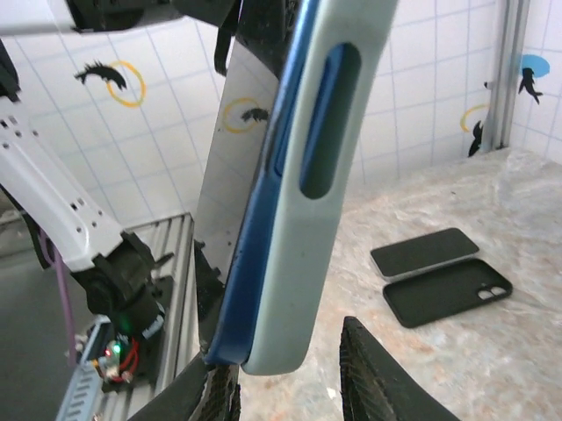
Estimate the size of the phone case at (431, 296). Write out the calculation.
Real span ≈ 15.3 cm
Edge pixels: (391, 309), (500, 274)
Apparent span = √((500 - 391)² + (309 - 274)²) = 114 px
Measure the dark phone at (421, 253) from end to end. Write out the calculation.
Real span ≈ 14.5 cm
Edge pixels: (378, 266), (469, 239)
Apparent span = √((469 - 378)² + (266 - 239)²) = 95 px
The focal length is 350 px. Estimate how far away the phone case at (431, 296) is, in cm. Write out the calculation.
Distance = focal length × real span / apparent span = 350 × 15.3 / 114 = 47.0 cm
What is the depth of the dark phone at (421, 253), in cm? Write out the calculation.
Distance = focal length × real span / apparent span = 350 × 14.5 / 95 = 53.4 cm
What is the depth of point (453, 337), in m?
0.393
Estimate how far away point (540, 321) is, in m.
0.388
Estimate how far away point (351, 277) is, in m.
0.509
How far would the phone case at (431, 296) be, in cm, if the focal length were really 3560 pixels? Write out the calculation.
Distance = focal length × real span / apparent span = 3560 × 15.3 / 114 = 477.8 cm
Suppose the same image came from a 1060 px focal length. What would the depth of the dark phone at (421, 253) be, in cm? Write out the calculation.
Distance = focal length × real span / apparent span = 1060 × 14.5 / 95 = 161.8 cm
